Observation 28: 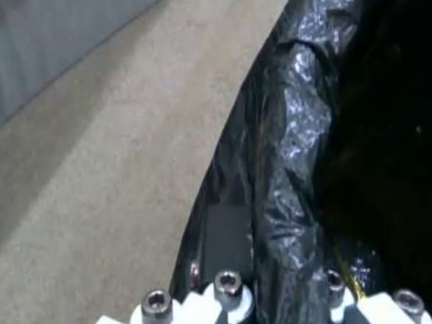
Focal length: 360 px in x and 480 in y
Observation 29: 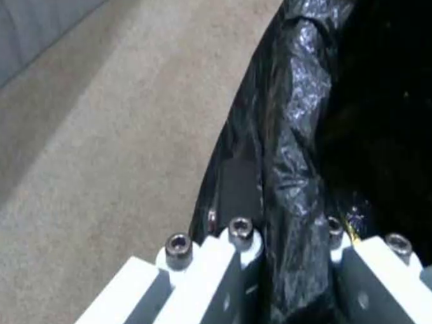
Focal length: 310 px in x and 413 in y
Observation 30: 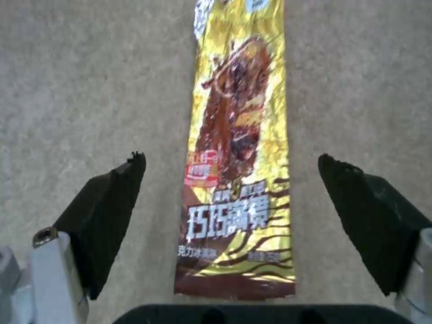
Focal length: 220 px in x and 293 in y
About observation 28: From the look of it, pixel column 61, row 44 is 59 cm from the camera.
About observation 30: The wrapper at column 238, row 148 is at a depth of 16 cm.
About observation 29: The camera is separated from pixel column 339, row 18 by 12 cm.
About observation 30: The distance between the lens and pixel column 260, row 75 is 17 cm.
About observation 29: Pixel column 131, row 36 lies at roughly 62 cm from the camera.
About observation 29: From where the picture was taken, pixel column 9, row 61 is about 53 cm away.
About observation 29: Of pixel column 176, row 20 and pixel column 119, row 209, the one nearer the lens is pixel column 119, row 209.
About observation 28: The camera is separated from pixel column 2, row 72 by 52 cm.
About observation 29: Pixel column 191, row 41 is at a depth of 62 cm.
